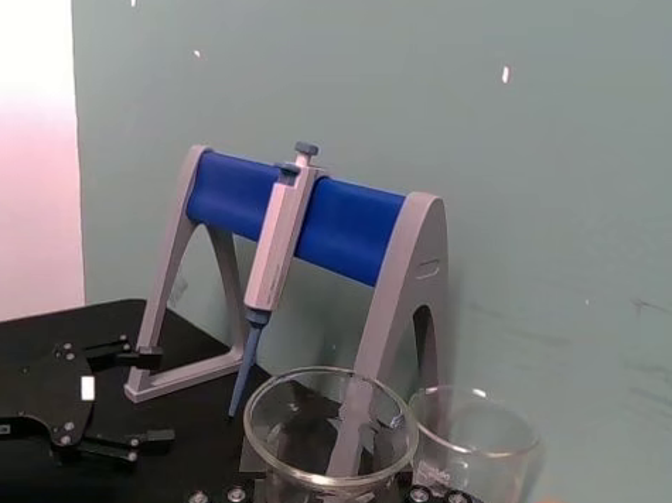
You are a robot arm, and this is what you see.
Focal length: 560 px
which one closer to camera, the point at x=474, y=418 or the point at x=219, y=163?
Options: the point at x=474, y=418 | the point at x=219, y=163
the point at x=474, y=418
Checking: how far is the point at x=219, y=163 from the point at x=161, y=264?
Options: 85mm | 126mm
126mm
I want to know how far the point at x=171, y=137 is from the point at x=115, y=106.
Options: 87mm | 844mm | 186mm | 396mm
186mm
how about the point at x=171, y=137, is it farther than 2000mm from the camera
Options: Yes | No
No
What's the straight distance from the point at x=147, y=413 over to the point at x=474, y=418?
Options: 204mm | 332mm
332mm
Depth reading at the point at x=161, y=264?
Options: 299mm | 575mm
575mm
is the point at x=147, y=413 nearer to camera compared to the point at x=143, y=444
Options: No | Yes
No
What is the distance between the camera and the point at x=115, y=106?
Options: 1267mm | 896mm
896mm
